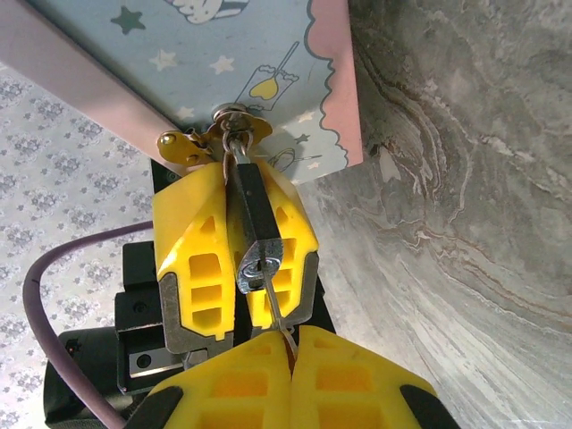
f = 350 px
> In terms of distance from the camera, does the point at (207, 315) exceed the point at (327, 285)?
No
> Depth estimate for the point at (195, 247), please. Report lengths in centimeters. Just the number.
10.8
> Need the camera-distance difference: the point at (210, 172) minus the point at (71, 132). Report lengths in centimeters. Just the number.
-59.5
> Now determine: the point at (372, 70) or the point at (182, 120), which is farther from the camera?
point at (372, 70)
